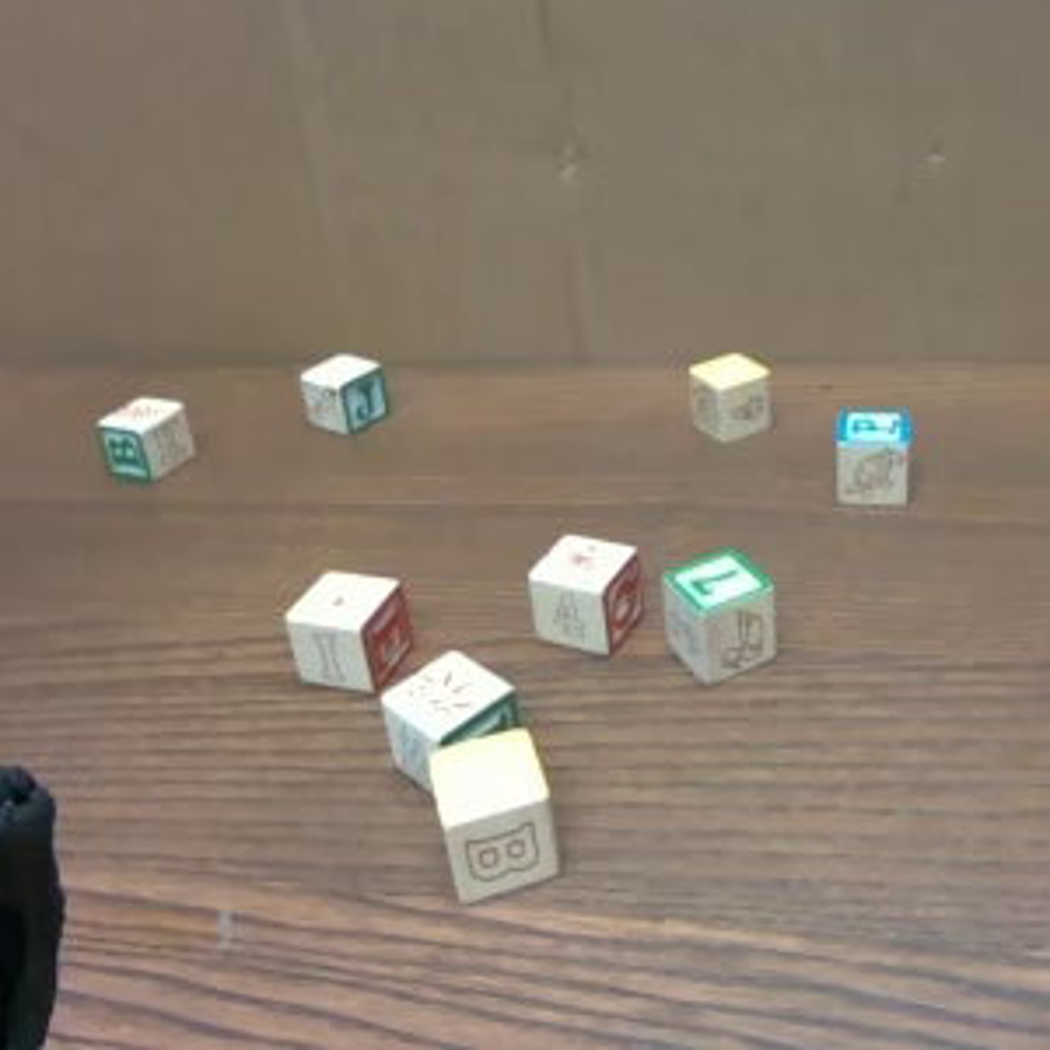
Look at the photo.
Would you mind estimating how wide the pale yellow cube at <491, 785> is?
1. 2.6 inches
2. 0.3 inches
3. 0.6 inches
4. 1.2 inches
4
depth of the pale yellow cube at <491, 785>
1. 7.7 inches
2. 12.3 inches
2
